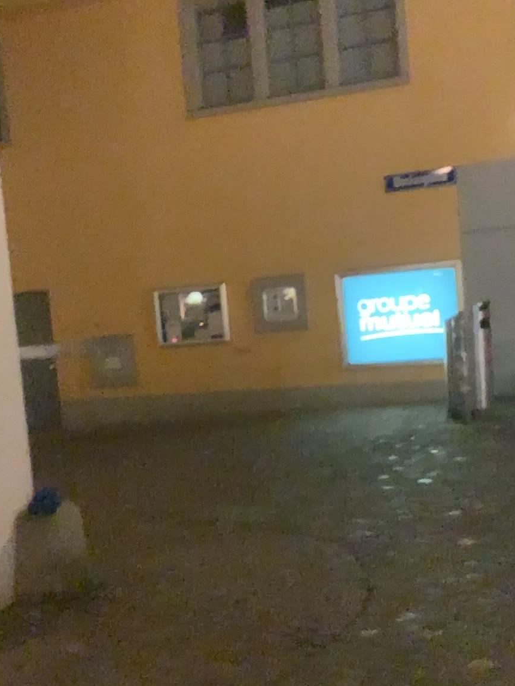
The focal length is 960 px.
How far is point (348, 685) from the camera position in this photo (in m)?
3.64

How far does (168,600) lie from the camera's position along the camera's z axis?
4.81 meters

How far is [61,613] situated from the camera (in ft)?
15.4

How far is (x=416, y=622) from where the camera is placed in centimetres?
422

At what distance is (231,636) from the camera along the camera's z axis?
4.27 meters

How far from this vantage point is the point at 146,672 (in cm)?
394
